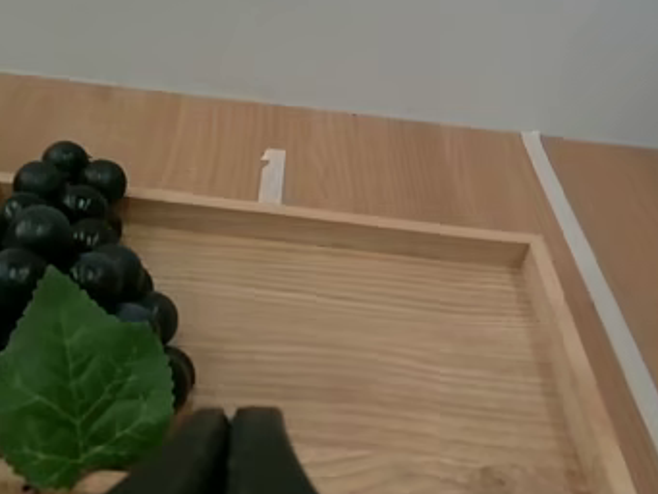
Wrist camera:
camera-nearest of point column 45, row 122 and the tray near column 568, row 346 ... The tray near column 568, row 346
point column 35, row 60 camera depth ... 466 mm
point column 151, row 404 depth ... 224 mm
